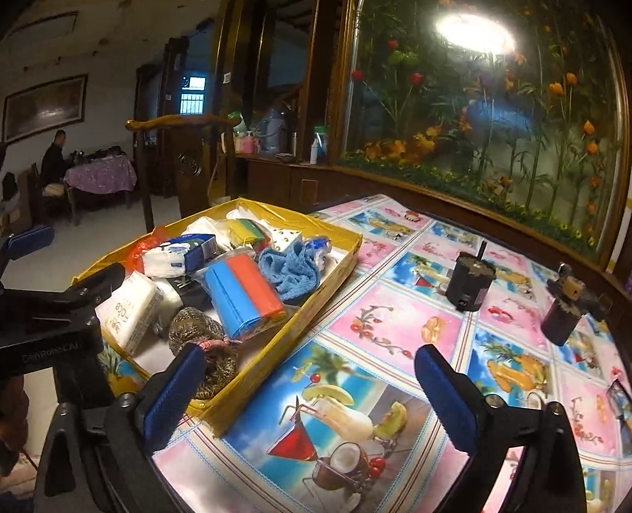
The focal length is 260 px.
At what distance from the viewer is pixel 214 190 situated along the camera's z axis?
2147mm

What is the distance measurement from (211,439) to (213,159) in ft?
7.475

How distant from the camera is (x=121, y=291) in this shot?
0.186 meters

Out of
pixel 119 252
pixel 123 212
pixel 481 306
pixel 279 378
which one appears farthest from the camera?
pixel 123 212

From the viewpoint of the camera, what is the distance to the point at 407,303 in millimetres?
305

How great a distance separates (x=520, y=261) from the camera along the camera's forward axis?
0.507 meters

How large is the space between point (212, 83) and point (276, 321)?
2.485 meters

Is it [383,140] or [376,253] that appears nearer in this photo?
[376,253]

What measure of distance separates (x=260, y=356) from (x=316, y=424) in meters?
0.066

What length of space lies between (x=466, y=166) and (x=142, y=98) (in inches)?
194.60

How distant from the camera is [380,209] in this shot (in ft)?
2.142

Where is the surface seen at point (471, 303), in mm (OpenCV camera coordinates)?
(205, 59, 290)

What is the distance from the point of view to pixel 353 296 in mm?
308

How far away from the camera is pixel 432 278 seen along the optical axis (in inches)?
14.63

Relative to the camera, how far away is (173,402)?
68mm

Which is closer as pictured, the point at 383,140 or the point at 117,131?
the point at 383,140

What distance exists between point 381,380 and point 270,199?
1.668 meters

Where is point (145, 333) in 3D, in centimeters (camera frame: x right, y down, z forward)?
(-16.1, 7.1, 19.5)

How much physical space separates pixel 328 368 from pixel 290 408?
5.2 centimetres

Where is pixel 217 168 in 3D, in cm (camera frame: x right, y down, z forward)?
(-85.6, -77.8, 203.9)

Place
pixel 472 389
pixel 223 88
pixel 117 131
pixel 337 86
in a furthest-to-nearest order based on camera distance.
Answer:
pixel 117 131
pixel 223 88
pixel 337 86
pixel 472 389

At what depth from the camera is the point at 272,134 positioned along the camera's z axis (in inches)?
63.49

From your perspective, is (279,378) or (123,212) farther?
(123,212)
